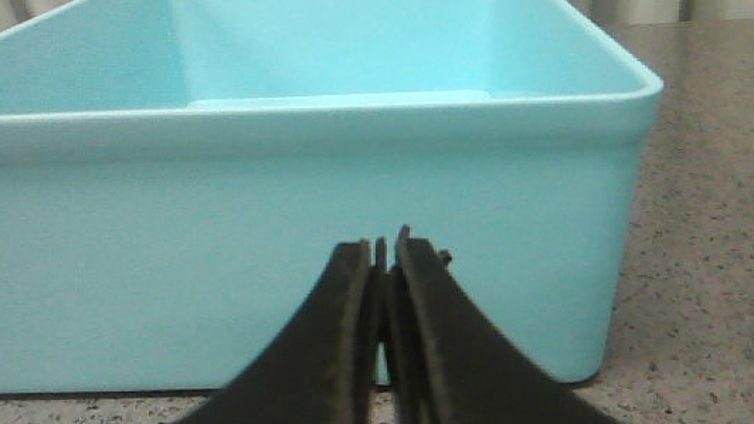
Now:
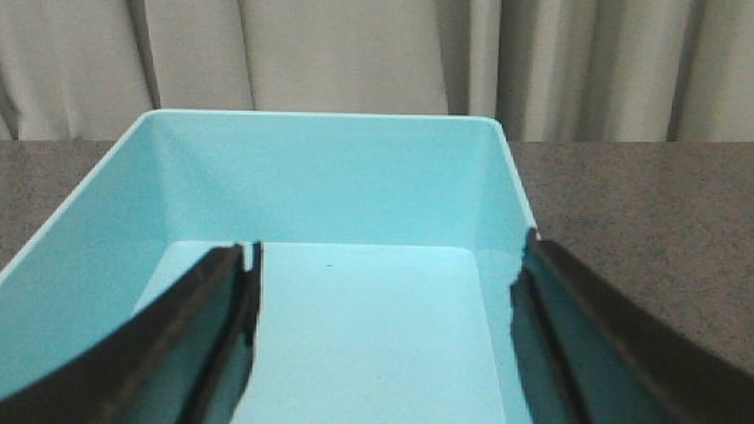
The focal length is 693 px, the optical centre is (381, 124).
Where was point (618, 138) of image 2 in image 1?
[630, 25]
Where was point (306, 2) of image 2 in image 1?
out of view
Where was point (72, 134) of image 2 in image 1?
hidden
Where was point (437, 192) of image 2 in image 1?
[449, 34]
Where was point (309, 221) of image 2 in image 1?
[325, 75]
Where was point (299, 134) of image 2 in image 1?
out of view
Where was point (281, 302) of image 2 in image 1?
hidden
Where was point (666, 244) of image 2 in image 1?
[683, 84]
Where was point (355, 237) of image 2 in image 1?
[370, 90]
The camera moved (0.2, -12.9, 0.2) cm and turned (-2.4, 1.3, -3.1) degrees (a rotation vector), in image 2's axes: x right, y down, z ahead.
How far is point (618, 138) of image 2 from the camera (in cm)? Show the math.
Same point in image 1: (630, 25)
Lens distortion: small
Without the rotation = (630, 25) rotated by (2.4, -1.3, 3.1) degrees = (620, 9)
Parallax in y = 9 - 138 = -129 px
Pixels from centre = 9 - 124 = -115 px
Depth = (focal length · move down - pixels from centre · move ahead) / parallax = (693 · (-12.9) - (-115) · 0.2) / (-129) = (-8939.7 - (-23)) / (-129) = -8916.7 / (-129) = 69.1 cm
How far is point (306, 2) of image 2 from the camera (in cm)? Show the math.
Same point in image 1: out of view, so can't triangulate
Depth by eye ≈ 63.0 cm
